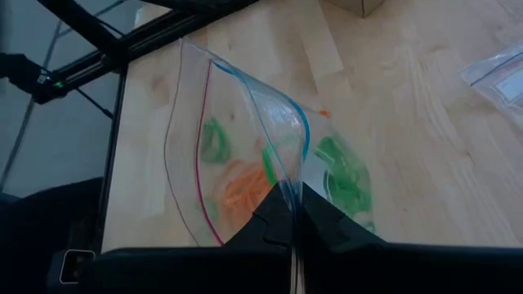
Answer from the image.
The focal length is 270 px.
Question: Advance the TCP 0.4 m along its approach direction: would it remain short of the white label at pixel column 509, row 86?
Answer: no

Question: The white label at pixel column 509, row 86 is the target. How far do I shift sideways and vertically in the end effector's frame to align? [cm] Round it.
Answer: 25 right; 2 up

